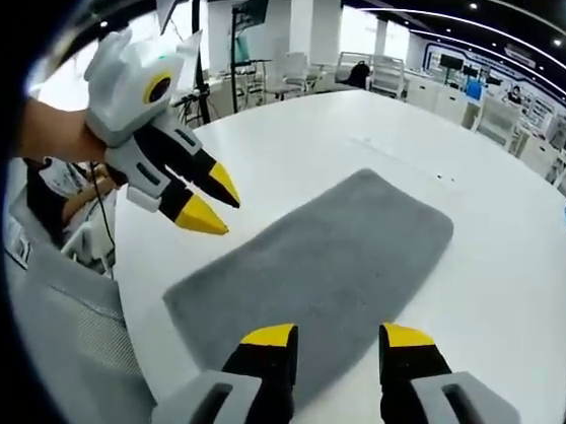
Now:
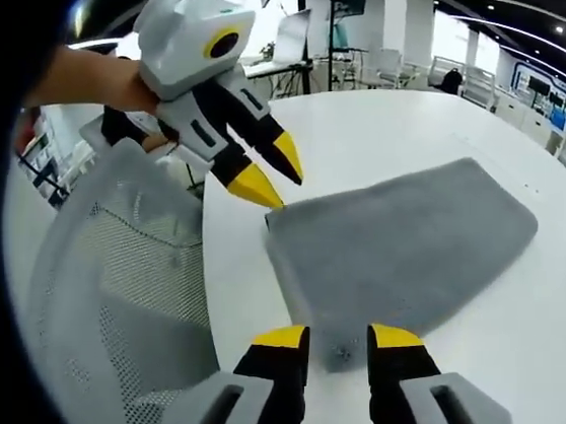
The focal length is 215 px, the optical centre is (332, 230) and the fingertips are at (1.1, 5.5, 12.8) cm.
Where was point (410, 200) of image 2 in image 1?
[318, 230]
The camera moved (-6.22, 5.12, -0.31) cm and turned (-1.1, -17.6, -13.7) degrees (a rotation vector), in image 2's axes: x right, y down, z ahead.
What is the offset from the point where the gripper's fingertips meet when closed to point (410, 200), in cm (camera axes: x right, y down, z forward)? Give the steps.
Same point in image 1: (318, 230)
Lens distortion: too large to triangulate
Estimated depth ≈ 28.3 cm
Right of the camera ≈ 10.9 cm
Down from the camera ≈ -4.2 cm
Offset = (right, down, depth) - fingertips = (10.9, -4.2, 28.3) - (1.1, 5.5, 12.8) = (9.8, -9.7, 15.5) cm
Would the fingertips close on that exact spot? no
